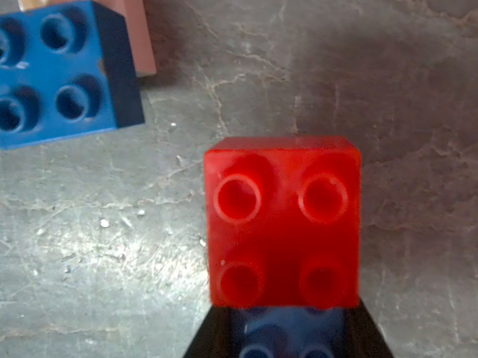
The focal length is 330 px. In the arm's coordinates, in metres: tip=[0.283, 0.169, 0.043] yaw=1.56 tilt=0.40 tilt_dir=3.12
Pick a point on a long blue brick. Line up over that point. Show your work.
Long blue brick: pixel (288, 350)
Where the gripper would land: (281, 318)
Offset right in the image ≈ 0.002 m
Offset up in the image ≈ 0.001 m
Image right, in the arm's axes = (cos(yaw), sin(yaw)) = (cos(1.56), sin(1.56)) = (0.011, 1.000)
Image up, in the arm's axes = (-sin(yaw), cos(yaw)) = (-1.000, 0.011)
Move = offset right · image right + offset up · image up = 0.002 · (0.011, 1.000) + 0.001 · (-1.000, 0.011) = (-0.001, 0.002) m
New position = tip + move = (0.283, 0.169) + (-0.001, 0.002) = (0.282, 0.171) m
Length of the move = √((-0.001)² + 0.002²) = 0.002 m
Lined up before moving (within 0.02 m)? 0.002 < 0.02, so yes
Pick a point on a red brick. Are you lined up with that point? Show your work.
Red brick: pixel (283, 221)
Where the gripper would land: (281, 318)
Offset right in the image ≈ 0.001 m
Offset up in the image ≈ 0.036 m
Image right, in the arm's axes = (cos(yaw), sin(yaw)) = (cos(1.56), sin(1.56)) = (0.011, 1.000)
Image up, in the arm's axes = (-sin(yaw), cos(yaw)) = (-1.000, 0.011)
Move = offset right · image right + offset up · image up = 0.001 · (0.011, 1.000) + 0.036 · (-1.000, 0.011) = (-0.036, 0.001) m
New position = tip + move = (0.283, 0.169) + (-0.036, 0.001) = (0.247, 0.170) m
Length of the move = √((-0.036)² + 0.001²) = 0.036 m
Lined up (within 0.02 m)? 0.036 ≥ 0.02, so no
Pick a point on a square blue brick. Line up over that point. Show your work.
Square blue brick: pixel (54, 76)
Where the gripper would land: (281, 318)
Offset right in the image ≈ -0.059 m
Offset up in the image ≈ 0.064 m
Image right, in the arm's axes = (cos(yaw), sin(yaw)) = (cos(1.56), sin(1.56)) = (0.011, 1.000)
Image up, in the arm's axes = (-sin(yaw), cos(yaw)) = (-1.000, 0.011)
Move = offset right · image right + offset up · image up = -0.059 · (0.011, 1.000) + 0.064 · (-1.000, 0.011) = (-0.065, -0.058) m
New position = tip + move = (0.283, 0.169) + (-0.065, -0.058) = (0.218, 0.111) m
Length of the move = √((-0.065)² + (-0.058)²) = 0.087 m
Lined up before moving (within 0.02 m)? 0.087 ≥ 0.02, so no
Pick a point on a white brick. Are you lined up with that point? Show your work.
White brick: pixel (127, 0)
Where the gripper would land: (281, 318)
Offset right in the image ≈ -0.050 m
Offset up in the image ≈ 0.089 m
Image right, in the arm's axes = (cos(yaw), sin(yaw)) = (cos(1.56), sin(1.56)) = (0.011, 1.000)
Image up, in the arm's axes = (-sin(yaw), cos(yaw)) = (-1.000, 0.011)
Move = offset right · image right + offset up · image up = -0.050 · (0.011, 1.000) + 0.089 · (-1.000, 0.011) = (-0.090, -0.049) m
New position = tip + move = (0.283, 0.169) + (-0.090, -0.049) = (0.193, 0.120) m
Length of the move = √((-0.090)² + (-0.049)²) = 0.102 m
Lined up (within 0.02 m)? 0.102 ≥ 0.02, so no
